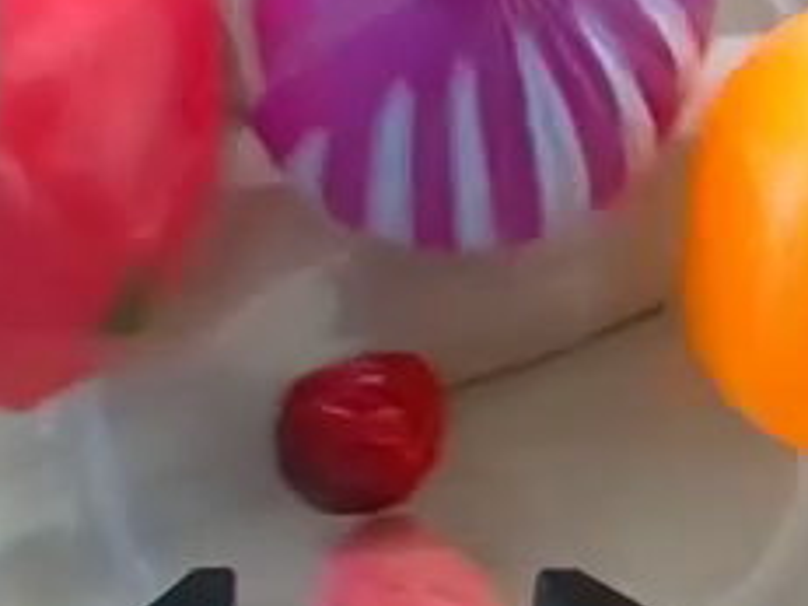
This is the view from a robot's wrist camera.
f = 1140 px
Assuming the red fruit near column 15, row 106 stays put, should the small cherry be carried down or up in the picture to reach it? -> Up
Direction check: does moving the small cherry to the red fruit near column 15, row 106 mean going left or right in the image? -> Left
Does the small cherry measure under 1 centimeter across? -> No
